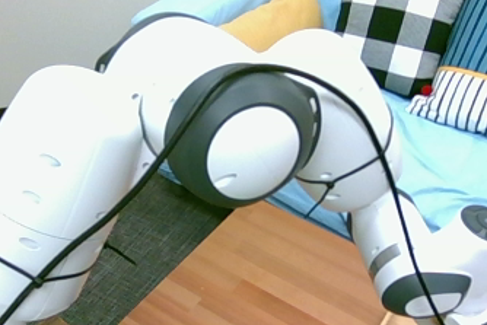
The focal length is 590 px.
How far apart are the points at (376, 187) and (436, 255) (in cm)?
20.5
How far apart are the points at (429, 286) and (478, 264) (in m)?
0.069
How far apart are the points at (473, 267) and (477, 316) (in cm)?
10.7
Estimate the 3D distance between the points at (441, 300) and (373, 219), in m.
0.136
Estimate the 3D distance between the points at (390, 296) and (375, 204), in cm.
19.5
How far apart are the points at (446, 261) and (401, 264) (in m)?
0.053
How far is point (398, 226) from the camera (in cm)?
75.9
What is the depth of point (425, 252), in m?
0.720
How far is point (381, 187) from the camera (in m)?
0.558
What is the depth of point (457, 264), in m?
0.714
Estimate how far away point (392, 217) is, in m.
0.771
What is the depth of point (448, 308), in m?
0.738
